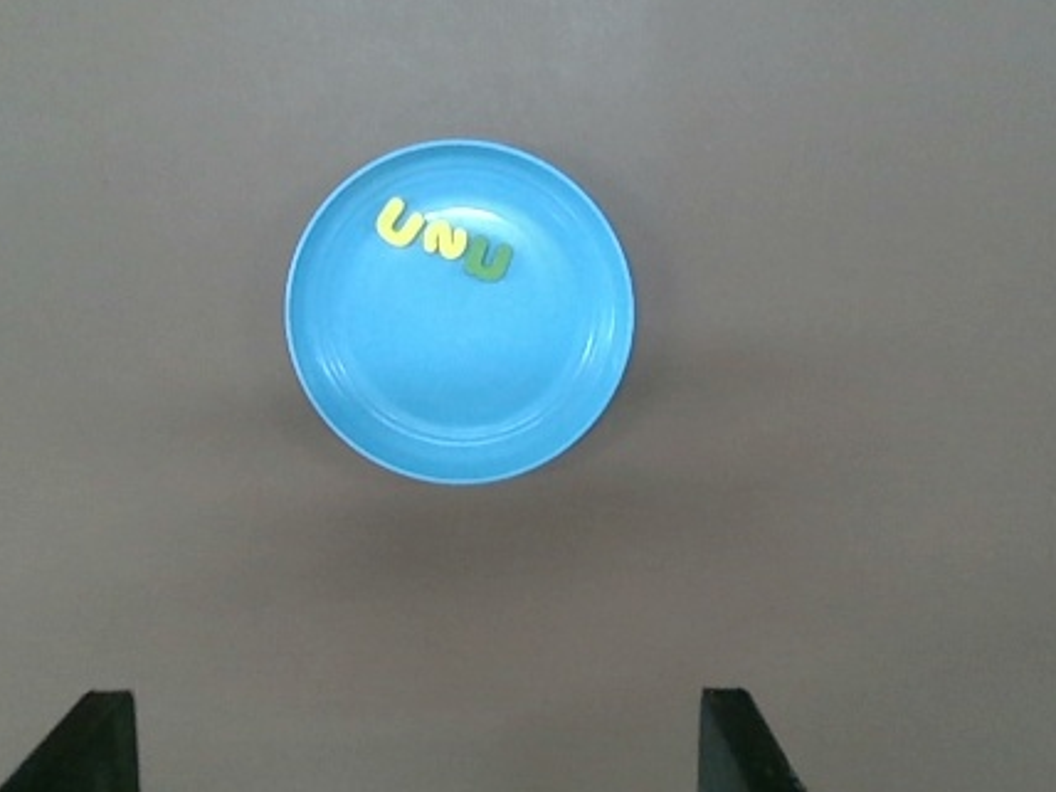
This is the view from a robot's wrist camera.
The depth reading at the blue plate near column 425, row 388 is 0.57 metres.
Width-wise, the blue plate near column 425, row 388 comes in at 0.20 metres.
